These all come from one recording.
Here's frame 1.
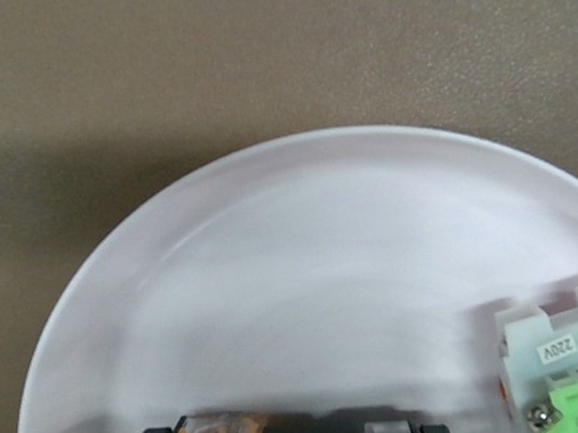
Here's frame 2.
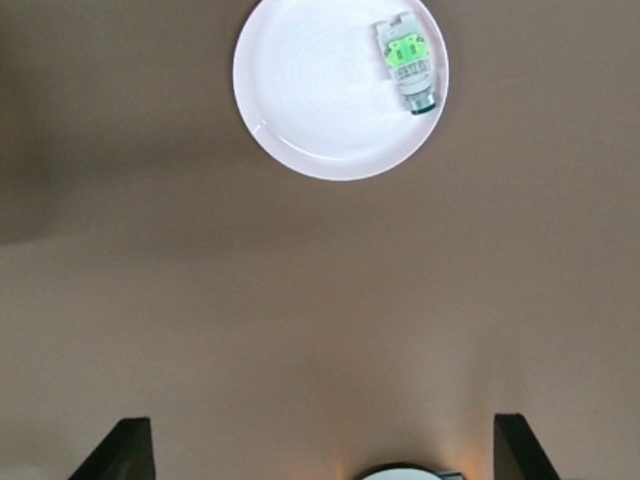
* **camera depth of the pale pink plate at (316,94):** 50.9 cm.
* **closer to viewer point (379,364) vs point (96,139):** Point (96,139).
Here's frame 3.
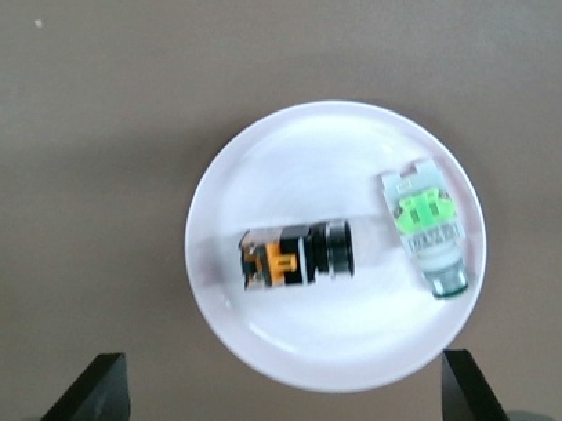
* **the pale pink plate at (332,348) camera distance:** 35.8 cm.
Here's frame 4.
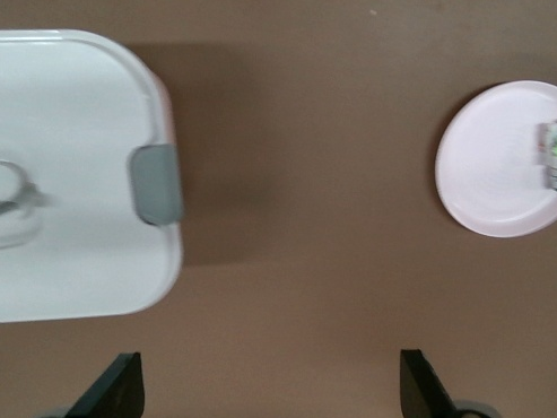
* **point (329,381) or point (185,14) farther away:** Point (329,381).
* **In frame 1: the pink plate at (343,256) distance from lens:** 14.8 cm.
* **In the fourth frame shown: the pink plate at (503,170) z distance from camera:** 50.4 cm.
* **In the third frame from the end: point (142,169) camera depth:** 55.1 cm.
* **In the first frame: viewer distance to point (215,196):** 14.2 cm.
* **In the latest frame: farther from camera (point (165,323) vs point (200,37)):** Point (165,323).
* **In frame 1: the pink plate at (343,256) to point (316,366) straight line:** 3.2 cm.
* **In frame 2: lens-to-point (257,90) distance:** 50.3 cm.
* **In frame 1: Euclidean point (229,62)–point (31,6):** 5.2 cm.
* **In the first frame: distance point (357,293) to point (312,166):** 3.6 cm.
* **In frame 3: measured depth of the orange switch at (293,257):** 31.5 cm.
